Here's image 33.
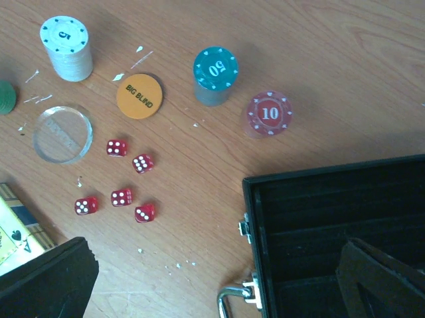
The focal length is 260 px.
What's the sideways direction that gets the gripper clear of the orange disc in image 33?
right
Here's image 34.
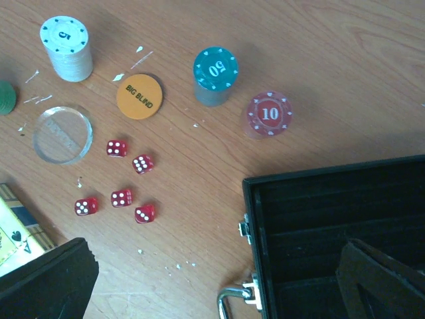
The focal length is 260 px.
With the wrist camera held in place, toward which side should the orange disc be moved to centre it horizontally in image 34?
right
